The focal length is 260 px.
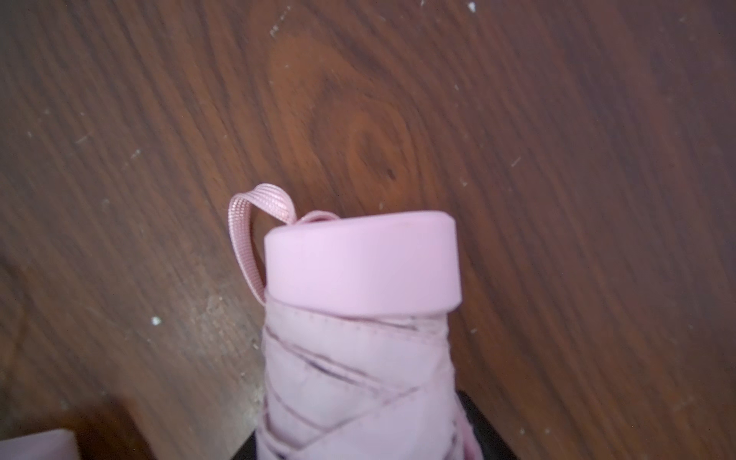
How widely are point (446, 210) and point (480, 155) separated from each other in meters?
0.023

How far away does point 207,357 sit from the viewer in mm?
92

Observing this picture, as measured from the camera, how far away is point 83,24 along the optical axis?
0.287 ft

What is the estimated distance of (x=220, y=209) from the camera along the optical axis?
91mm

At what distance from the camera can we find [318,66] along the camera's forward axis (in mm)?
92

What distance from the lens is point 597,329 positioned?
99mm

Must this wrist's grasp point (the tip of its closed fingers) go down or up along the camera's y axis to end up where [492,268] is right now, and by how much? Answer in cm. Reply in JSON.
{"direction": "up", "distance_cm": 4.3}

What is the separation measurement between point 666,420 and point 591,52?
13.8cm

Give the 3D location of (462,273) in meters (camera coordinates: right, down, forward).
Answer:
(0.036, 0.009, 0.098)

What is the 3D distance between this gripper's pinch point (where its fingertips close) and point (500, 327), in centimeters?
5.4

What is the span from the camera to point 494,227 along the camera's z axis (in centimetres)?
9.6

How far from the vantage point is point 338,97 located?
9.3 cm

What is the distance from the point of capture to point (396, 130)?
9.4 cm

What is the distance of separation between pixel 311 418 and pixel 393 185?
0.071 metres

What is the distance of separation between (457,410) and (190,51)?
0.136m

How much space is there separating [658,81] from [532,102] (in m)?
0.051

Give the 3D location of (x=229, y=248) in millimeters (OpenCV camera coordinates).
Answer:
(-49, 0, 92)

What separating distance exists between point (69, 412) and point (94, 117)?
0.097 meters

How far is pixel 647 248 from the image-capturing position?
10.0 cm

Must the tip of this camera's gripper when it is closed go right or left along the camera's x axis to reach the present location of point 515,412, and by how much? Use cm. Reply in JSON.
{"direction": "right", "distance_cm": 5.5}

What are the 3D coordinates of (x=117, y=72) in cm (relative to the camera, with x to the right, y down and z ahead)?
(-8.6, -5.6, 8.8)

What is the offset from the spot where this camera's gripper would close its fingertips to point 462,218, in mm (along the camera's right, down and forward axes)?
(35, -60, 1)
